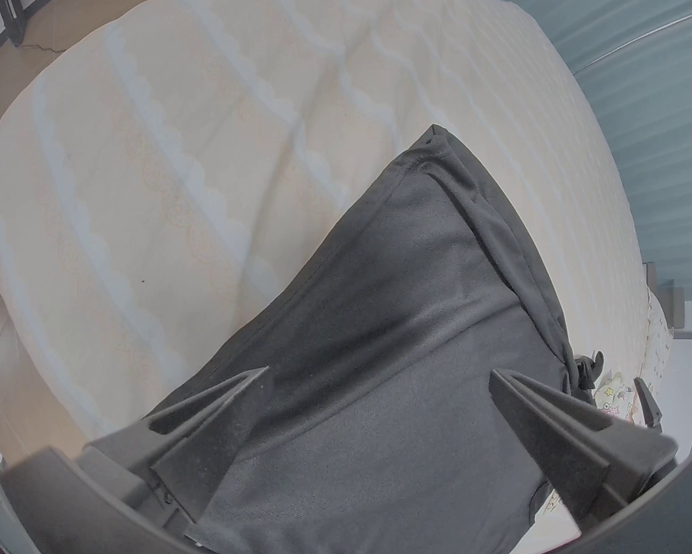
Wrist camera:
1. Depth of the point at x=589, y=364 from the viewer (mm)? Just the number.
261
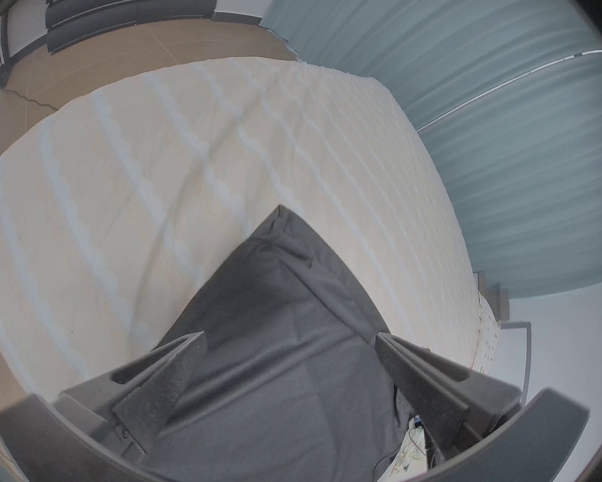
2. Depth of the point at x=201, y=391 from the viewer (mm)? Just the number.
125
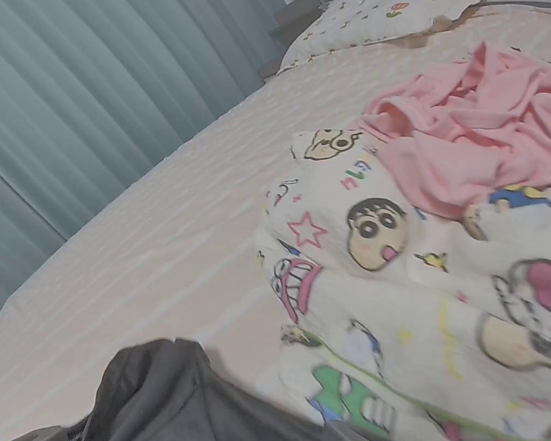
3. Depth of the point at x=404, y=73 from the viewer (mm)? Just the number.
522
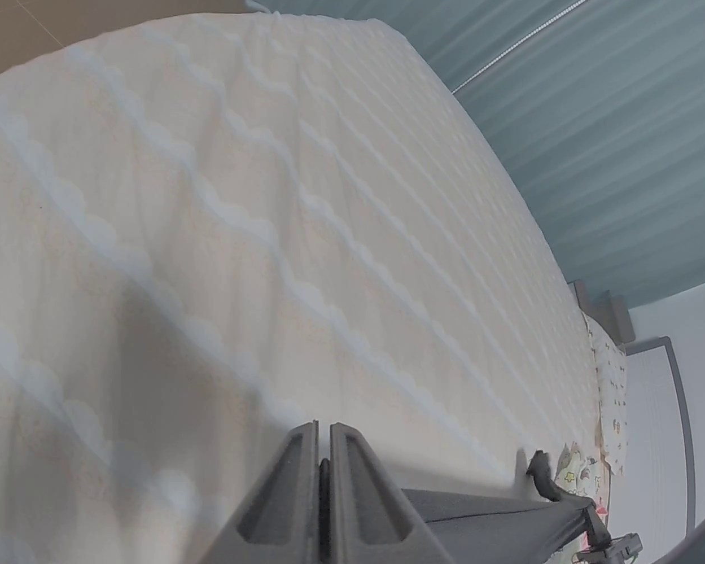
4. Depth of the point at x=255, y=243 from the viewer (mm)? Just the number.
187
